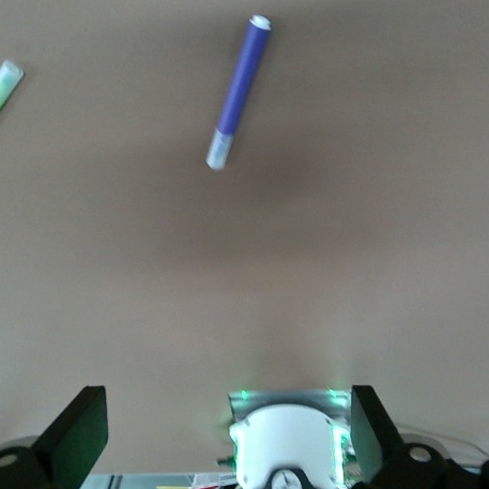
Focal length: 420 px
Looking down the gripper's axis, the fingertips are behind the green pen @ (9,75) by 20 cm.
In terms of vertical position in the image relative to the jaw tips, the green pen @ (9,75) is further up.
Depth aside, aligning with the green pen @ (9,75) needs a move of 20 cm left and 18 cm up.
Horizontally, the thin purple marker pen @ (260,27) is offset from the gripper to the right.
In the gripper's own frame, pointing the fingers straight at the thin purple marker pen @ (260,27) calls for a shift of 1 cm right and 21 cm up.
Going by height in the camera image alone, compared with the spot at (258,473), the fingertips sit higher.
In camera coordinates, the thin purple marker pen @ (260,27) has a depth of 32 cm.
